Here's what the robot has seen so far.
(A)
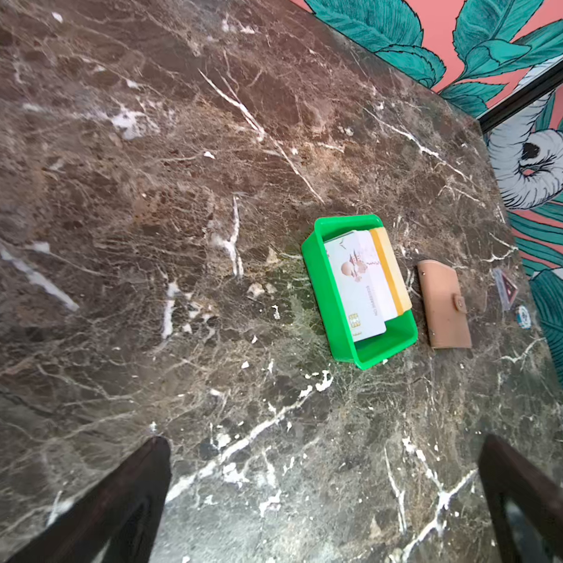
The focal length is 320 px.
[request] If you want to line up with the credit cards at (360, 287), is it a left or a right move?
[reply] right
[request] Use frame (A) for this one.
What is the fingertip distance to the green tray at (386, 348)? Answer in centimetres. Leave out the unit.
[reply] 21.5
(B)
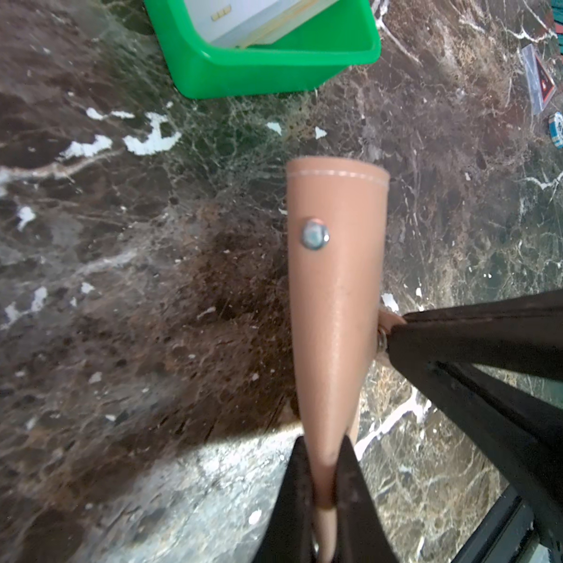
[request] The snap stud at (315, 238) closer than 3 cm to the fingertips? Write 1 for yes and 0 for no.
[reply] 0
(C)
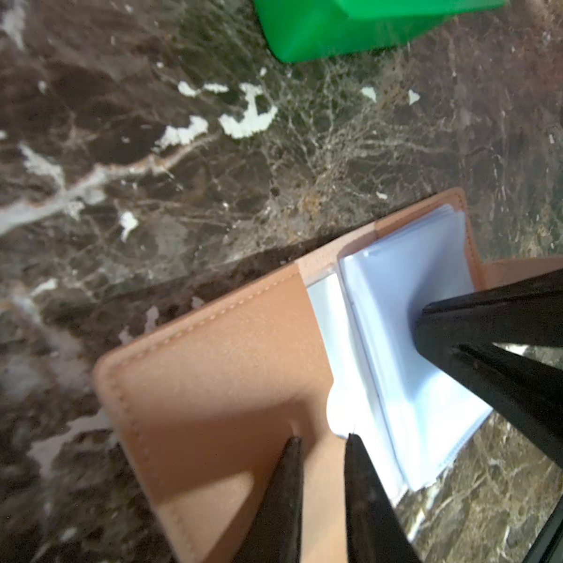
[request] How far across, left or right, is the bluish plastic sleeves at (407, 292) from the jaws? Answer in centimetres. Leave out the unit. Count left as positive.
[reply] -3.7
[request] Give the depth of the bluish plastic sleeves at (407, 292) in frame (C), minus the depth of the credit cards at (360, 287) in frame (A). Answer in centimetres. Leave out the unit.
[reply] -16.7
